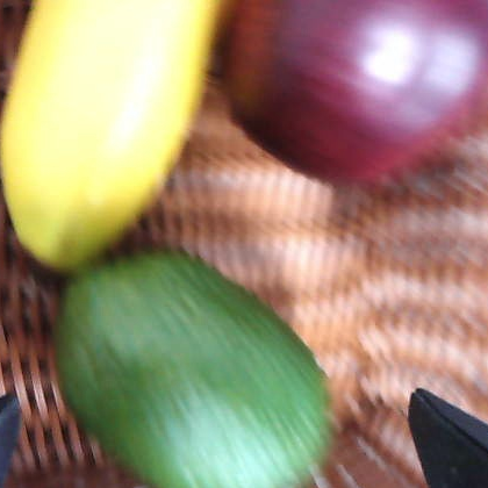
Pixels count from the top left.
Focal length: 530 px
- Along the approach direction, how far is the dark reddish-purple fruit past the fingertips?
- around 0.012 m
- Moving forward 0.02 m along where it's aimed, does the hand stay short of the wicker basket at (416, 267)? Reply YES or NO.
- YES
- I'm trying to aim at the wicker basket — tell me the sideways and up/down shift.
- 0.062 m to the right, 0.016 m up
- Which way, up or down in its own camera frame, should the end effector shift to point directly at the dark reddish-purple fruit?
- up
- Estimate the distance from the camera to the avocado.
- around 0.118 m
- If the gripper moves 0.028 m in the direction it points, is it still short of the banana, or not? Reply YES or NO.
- NO
